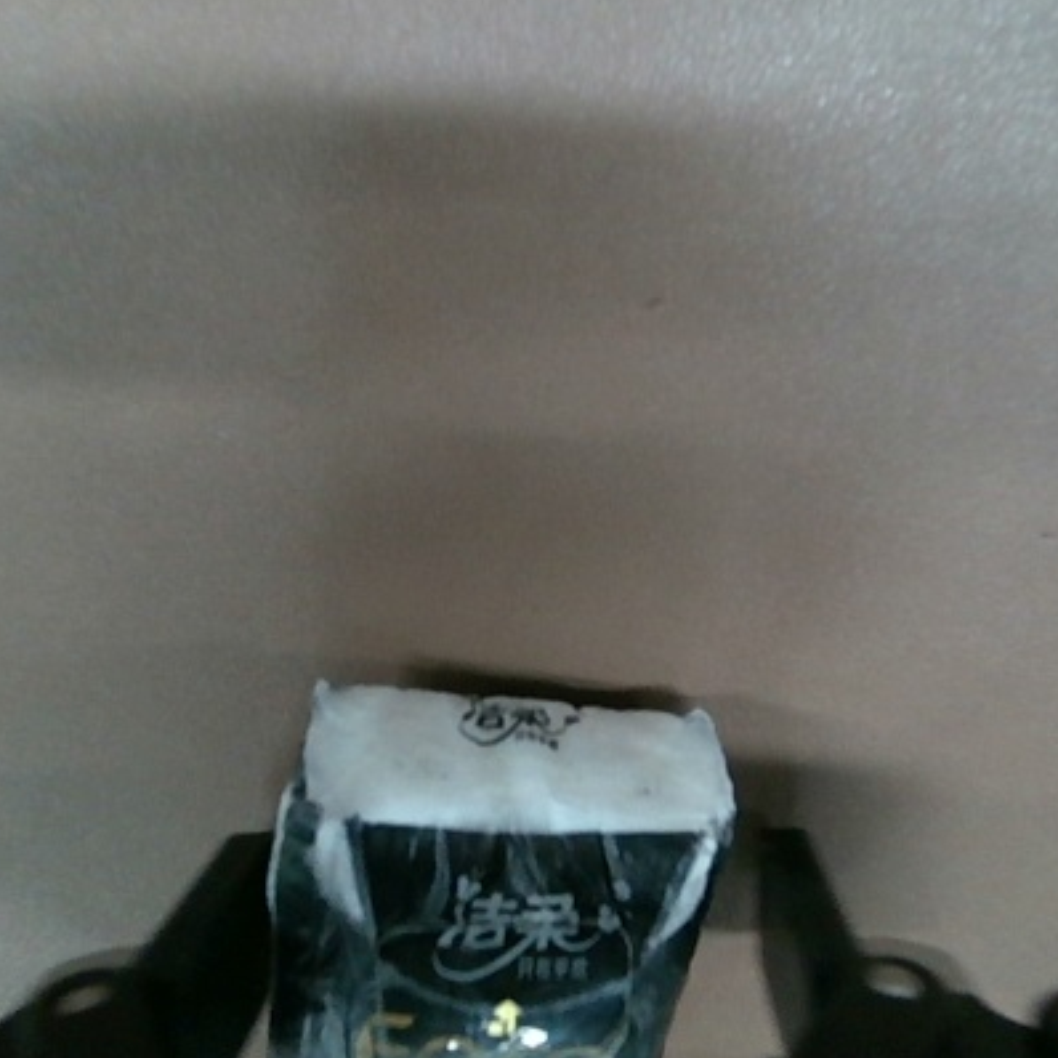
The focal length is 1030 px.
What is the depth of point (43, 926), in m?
0.159
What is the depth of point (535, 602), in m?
0.138
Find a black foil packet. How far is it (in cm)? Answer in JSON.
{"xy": [503, 902], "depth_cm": 10.8}
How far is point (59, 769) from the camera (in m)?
0.149
